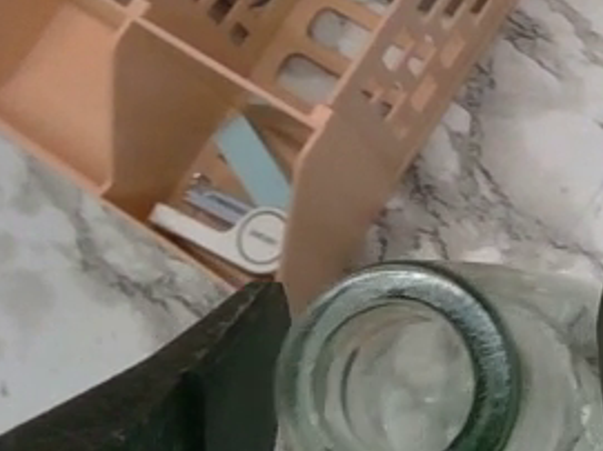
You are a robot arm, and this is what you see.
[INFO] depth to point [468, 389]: 4.4 inches
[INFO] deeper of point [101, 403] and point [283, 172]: point [283, 172]
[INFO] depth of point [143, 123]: 14.7 inches
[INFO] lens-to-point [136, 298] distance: 16.4 inches
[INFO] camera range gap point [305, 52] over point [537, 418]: 11.6 inches
